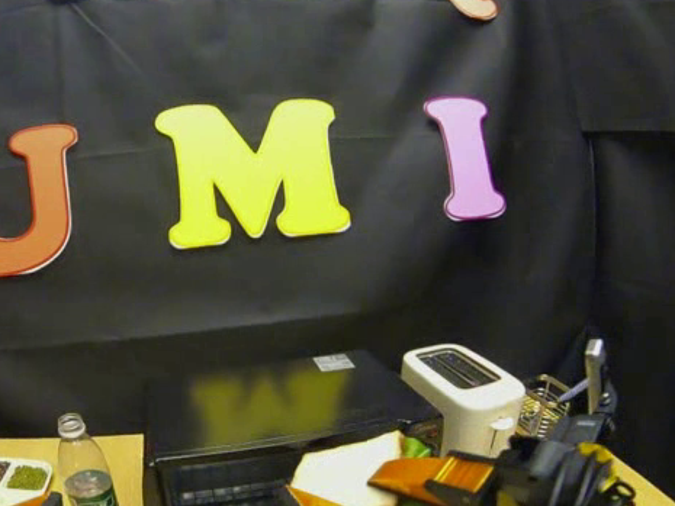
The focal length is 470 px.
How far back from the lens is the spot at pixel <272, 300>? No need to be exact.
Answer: About 83 centimeters.
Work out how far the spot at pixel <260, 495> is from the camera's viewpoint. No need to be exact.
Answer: About 50 centimeters.
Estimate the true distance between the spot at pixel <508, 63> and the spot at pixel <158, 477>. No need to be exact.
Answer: About 115 centimeters.
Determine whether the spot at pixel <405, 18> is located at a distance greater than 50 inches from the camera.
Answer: No.
